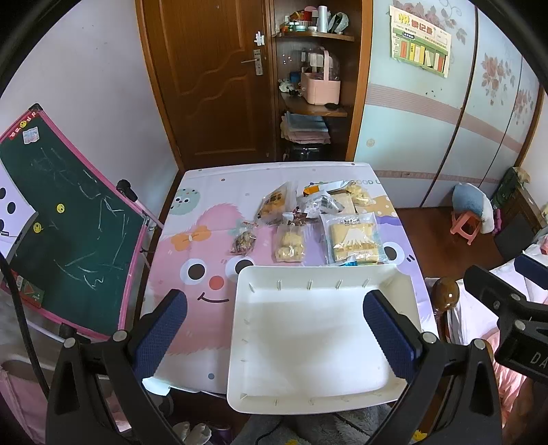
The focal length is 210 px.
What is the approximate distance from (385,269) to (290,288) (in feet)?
0.62

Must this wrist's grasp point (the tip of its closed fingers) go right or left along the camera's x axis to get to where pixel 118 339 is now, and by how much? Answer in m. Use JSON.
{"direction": "left", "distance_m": 0.063}

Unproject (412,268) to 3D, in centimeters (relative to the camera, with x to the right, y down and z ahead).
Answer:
(33.3, 8.7, 41.8)

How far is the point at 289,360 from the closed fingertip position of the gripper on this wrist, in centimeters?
27.5

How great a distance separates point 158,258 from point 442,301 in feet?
2.68

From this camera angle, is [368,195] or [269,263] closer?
[269,263]

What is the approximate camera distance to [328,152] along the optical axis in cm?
125.8

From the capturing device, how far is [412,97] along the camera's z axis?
0.73 m

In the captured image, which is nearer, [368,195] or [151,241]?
[368,195]

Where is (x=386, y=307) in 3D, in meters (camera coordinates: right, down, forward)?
(0.053, 0.035, 0.084)

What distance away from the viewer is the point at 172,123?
4.474 feet

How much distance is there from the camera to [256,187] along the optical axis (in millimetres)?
607

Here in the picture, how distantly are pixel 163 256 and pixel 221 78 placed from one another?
126.8 centimetres

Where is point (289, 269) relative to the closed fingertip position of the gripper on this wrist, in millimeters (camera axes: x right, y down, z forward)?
(29, 29, 227)

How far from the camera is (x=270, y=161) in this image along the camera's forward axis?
5.508ft

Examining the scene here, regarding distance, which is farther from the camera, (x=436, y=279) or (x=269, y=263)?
(x=436, y=279)

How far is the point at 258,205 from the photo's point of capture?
0.56 metres

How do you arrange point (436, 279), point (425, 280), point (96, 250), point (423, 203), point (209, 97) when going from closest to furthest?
point (96, 250), point (436, 279), point (425, 280), point (209, 97), point (423, 203)

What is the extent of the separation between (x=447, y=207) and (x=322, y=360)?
1.92m

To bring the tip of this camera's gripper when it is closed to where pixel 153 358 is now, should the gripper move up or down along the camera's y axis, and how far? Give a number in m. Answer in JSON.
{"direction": "down", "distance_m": 0.020}

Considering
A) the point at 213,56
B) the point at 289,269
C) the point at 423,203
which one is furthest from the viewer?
the point at 423,203

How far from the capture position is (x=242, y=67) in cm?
105.7

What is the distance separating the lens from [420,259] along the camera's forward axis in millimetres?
1159

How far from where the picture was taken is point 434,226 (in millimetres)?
1312

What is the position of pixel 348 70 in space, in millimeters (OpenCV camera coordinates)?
(354, -758, 727)

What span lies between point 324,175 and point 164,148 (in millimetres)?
1365

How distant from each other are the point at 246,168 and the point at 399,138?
2.926 ft
